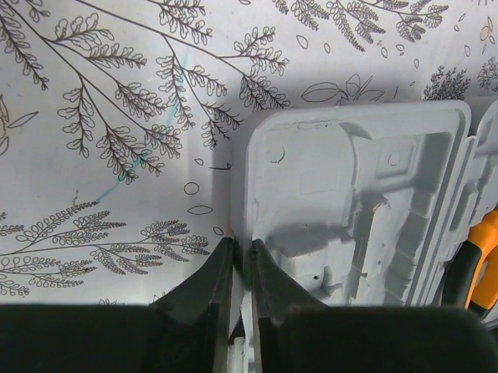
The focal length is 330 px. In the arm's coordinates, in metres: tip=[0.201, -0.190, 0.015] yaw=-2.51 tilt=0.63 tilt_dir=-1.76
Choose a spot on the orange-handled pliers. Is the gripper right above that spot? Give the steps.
Orange-handled pliers: at (490, 242)
Going straight down, the gripper lands at: (233, 237)
Error right in the picture ≈ 0.190 m
Error up in the picture ≈ -0.044 m
Picture right, in the arm's axes = (cos(yaw), sin(yaw)) = (cos(-2.51), sin(-2.51)) = (-0.807, -0.590)
Picture up, in the arm's axes = (-sin(yaw), cos(yaw)) = (0.590, -0.807)
Move = error right · picture right + error up · picture up = 0.190 · (-0.807, -0.590) + (-0.044) · (0.590, -0.807) = (-0.179, -0.077) m
New position = tip + move = (0.201, -0.190) + (-0.179, -0.077) = (0.022, -0.267) m
Distance to move = √((-0.179)² + (-0.077)²) = 0.195 m
Lined up (within 0.02 m)? 0.195 ≥ 0.02, so no
